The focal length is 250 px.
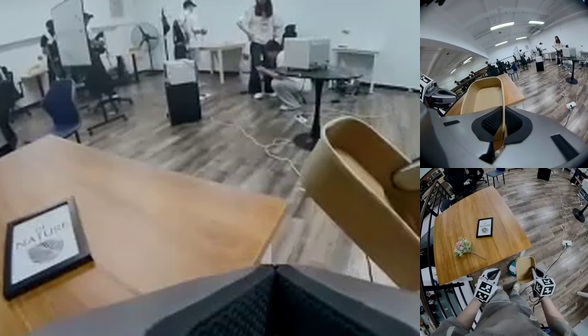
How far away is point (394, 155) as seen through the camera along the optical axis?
202 mm

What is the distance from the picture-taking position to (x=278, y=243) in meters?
1.329

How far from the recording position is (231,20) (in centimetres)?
471.0

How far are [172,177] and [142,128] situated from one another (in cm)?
272.0

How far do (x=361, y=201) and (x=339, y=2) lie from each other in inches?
190.48

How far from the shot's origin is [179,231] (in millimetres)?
432

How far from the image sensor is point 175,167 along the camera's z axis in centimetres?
221.4

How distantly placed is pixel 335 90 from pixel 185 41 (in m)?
2.820

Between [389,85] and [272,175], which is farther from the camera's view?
[389,85]

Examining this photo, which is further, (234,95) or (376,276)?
(234,95)

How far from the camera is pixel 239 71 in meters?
5.039

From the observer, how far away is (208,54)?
568.7 centimetres

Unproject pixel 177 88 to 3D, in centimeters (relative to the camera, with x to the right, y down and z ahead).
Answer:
(-41.0, -93.4, 288.9)

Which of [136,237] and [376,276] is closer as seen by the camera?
[136,237]

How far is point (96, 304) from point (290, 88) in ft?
10.238

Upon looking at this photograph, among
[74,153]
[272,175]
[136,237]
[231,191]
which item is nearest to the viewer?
[136,237]

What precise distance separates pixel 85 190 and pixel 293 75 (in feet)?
5.583

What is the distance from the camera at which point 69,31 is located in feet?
9.592

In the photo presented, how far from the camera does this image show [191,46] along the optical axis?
4.208m

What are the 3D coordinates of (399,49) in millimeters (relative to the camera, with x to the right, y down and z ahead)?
(3176, -2049, 3086)

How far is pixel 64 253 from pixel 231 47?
4921mm

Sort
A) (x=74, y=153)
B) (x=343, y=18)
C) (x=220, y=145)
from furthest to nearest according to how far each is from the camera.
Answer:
1. (x=343, y=18)
2. (x=220, y=145)
3. (x=74, y=153)

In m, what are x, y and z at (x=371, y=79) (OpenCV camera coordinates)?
(2.778, -1.563, 3.484)
